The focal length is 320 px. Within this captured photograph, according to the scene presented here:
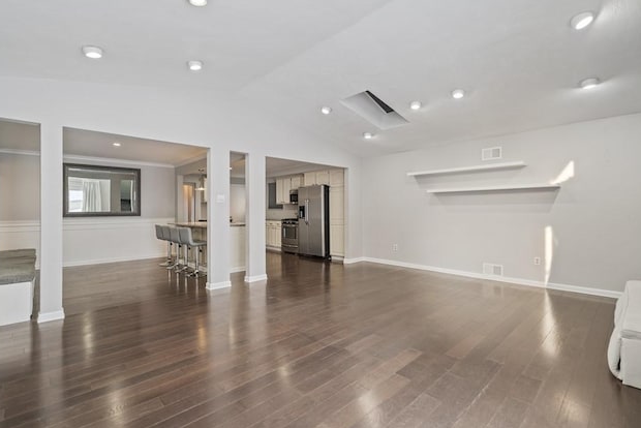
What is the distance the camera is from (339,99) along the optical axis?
186 inches

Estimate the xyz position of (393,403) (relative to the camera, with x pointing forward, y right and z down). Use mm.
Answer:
(2036, 460, 1195)

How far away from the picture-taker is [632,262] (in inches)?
164

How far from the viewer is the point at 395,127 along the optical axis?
5.50 meters

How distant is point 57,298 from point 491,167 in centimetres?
615

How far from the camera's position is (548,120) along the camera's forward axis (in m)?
4.59

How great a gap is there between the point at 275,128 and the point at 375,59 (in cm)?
238

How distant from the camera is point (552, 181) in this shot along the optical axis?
4755mm

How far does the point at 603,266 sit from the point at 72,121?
22.6ft

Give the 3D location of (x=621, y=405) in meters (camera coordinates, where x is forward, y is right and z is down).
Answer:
(2.03, 1.90, 1.21)

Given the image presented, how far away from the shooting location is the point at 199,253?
612cm

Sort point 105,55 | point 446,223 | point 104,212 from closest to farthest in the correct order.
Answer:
point 105,55 < point 446,223 < point 104,212

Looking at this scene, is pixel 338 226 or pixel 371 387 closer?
pixel 371 387

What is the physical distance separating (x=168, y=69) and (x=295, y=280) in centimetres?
354

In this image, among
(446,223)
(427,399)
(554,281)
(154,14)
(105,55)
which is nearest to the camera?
(427,399)

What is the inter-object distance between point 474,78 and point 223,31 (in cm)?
283

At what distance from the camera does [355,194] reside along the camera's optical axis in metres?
7.24

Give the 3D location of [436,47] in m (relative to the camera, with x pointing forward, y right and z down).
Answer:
(3.33, 1.21, -1.73)

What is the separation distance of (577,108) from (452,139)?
1.79m

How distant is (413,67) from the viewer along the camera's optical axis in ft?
12.2

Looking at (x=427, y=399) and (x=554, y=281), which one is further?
(x=554, y=281)

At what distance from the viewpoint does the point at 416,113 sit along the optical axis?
487cm

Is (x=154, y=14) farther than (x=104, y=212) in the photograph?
No
